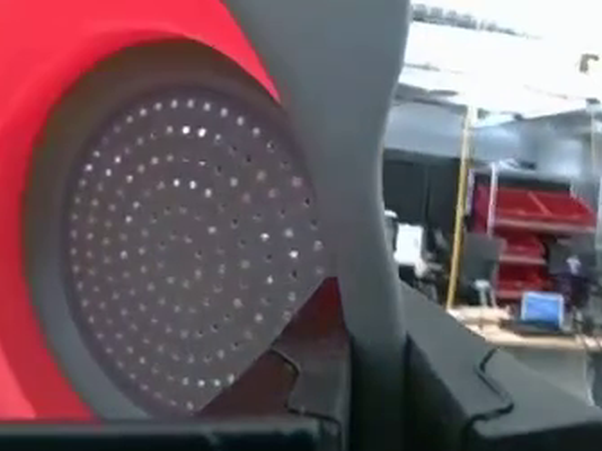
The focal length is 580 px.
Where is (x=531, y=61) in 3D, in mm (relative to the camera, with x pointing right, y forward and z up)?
(1693, 4212, 1207)

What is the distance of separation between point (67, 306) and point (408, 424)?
15.2 cm

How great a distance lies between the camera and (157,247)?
0.180 metres

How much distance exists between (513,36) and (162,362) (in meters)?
4.437

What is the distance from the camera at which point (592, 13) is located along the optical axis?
154.38 inches

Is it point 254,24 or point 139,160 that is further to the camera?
point 139,160

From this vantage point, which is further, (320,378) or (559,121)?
(559,121)

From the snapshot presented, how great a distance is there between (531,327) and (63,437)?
3.160 m

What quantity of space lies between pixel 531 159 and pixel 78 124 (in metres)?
4.614

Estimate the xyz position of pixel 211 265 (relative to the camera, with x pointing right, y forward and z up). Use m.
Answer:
(-0.026, 0.171, -0.011)

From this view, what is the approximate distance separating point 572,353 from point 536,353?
18.7 centimetres

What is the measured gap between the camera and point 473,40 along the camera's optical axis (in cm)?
414.9

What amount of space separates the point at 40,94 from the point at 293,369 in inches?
5.91

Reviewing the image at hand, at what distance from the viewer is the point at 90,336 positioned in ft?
0.638

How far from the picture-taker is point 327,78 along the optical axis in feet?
0.277

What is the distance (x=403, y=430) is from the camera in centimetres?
8.0

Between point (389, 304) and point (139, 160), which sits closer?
point (389, 304)

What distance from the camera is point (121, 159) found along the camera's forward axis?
0.183 meters

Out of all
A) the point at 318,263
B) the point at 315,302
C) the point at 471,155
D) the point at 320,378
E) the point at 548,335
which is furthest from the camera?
the point at 471,155

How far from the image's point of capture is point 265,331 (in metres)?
0.162

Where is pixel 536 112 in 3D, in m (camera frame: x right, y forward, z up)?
(1.815, 4.432, 0.876)

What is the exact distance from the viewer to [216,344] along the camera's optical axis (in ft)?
0.565

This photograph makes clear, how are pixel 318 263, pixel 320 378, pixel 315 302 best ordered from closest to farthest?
1. pixel 320 378
2. pixel 315 302
3. pixel 318 263
